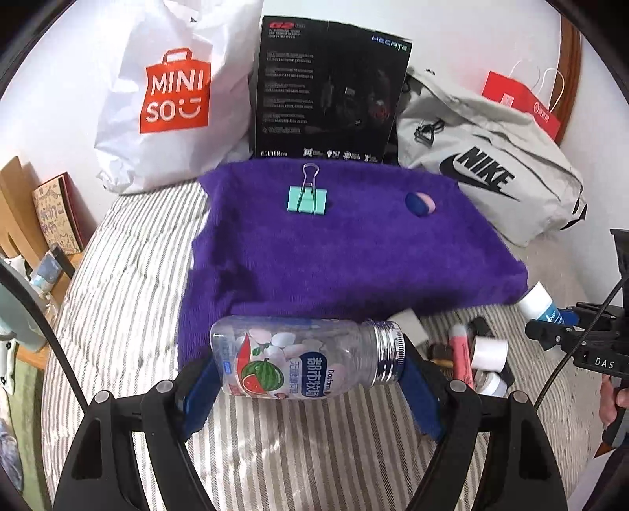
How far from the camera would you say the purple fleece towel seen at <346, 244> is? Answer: about 23.9 cm
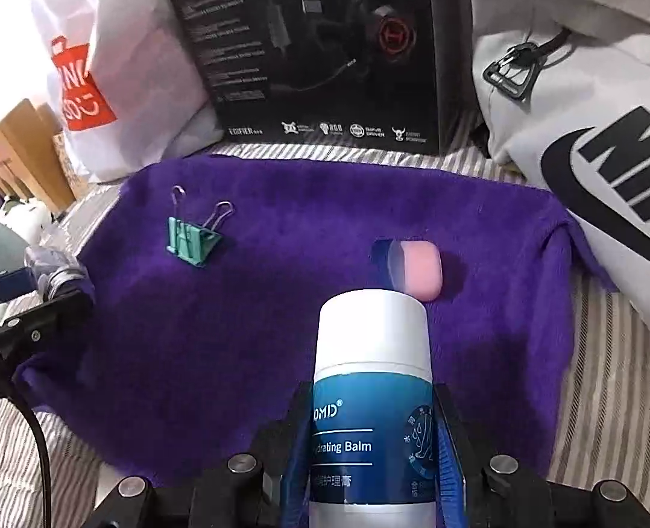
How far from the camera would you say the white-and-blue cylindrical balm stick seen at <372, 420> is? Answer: about 8.4 cm
